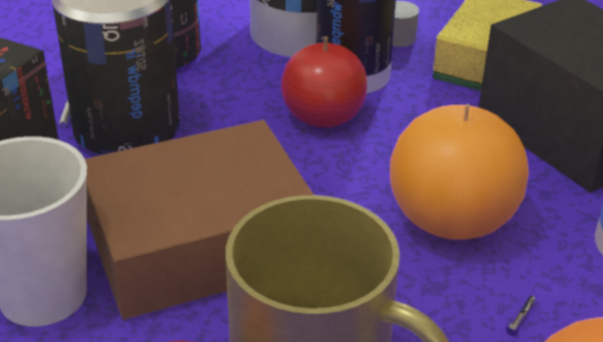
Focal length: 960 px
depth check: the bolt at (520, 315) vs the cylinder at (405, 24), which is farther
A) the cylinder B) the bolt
A) the cylinder
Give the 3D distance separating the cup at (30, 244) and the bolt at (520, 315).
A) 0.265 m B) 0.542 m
A) 0.265 m
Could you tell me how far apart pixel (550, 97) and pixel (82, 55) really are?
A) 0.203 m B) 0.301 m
B) 0.301 m
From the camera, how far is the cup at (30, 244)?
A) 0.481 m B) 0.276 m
A) 0.481 m
